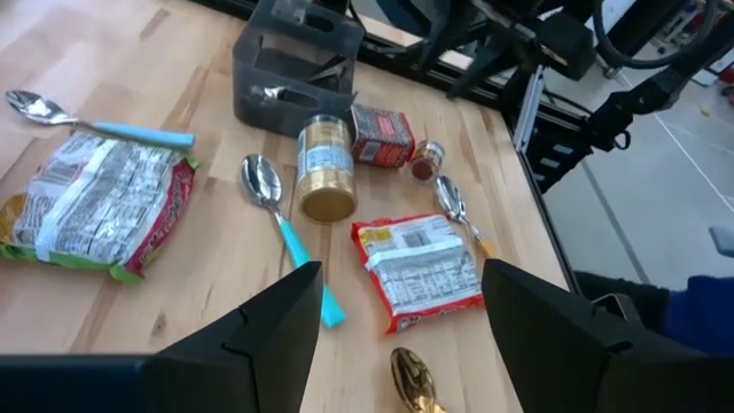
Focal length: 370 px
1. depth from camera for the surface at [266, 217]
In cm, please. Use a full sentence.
Seen from the camera, the surface at [266, 217] lies at a depth of 36.9 centimeters.
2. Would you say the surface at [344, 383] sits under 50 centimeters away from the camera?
yes
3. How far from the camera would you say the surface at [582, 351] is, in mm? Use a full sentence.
The depth of the surface at [582, 351] is 64 millimeters.
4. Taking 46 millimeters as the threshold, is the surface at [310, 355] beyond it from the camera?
yes
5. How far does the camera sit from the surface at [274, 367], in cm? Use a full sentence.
The distance from the camera to the surface at [274, 367] is 6.9 centimeters.
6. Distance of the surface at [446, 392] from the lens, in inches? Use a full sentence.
From where the picture was taken, the surface at [446, 392] is about 12.9 inches away.
